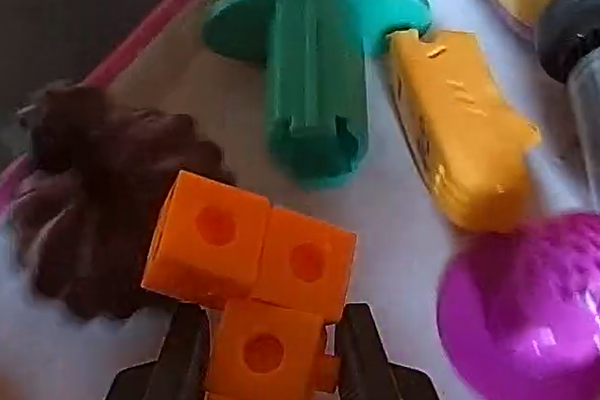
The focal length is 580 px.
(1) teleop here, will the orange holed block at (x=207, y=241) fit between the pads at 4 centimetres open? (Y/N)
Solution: Y
